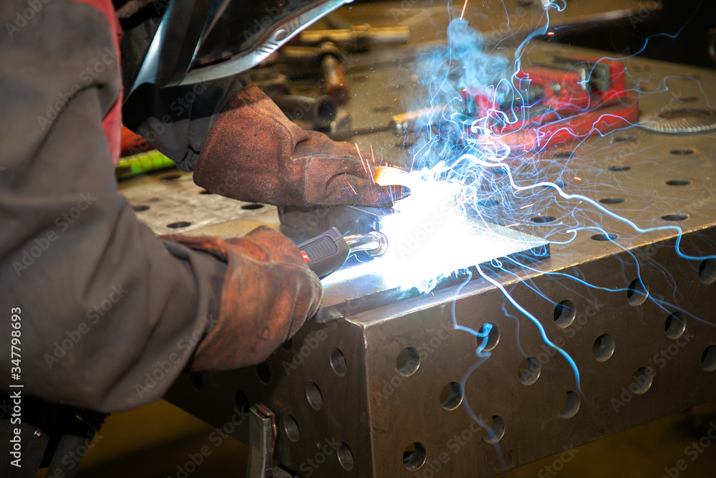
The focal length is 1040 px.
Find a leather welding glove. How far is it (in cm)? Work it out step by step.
Position in the image: (284, 160)
Opposite edges: (207, 136), (407, 194)
Span in the image = sqrt((407 - 207)**2 + (194 - 136)**2) = 208 px
True span ~ 26.7 cm
Depth = focal length * true span / span in the image = 1040 * 26.7 / 208 = 133.5 cm
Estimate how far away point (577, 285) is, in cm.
115.8
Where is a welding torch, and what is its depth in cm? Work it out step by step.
Position in the image: (339, 249)
Opposite edges: (303, 257), (387, 239)
Span in the image = sqrt((387 - 303)**2 + (257 - 239)**2) = 86 px
True span ~ 9.3 cm
Depth = focal length * true span / span in the image = 1040 * 9.3 / 86 = 112.5 cm
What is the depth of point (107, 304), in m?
0.90
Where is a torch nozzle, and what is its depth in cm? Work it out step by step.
Position in the image: (368, 243)
Opposite edges: (343, 239), (387, 244)
Span in the image = sqrt((387 - 343)**2 + (244 - 239)**2) = 44 px
True span ~ 5.2 cm
Depth = focal length * true span / span in the image = 1040 * 5.2 / 44 = 122.9 cm
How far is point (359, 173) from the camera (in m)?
1.32
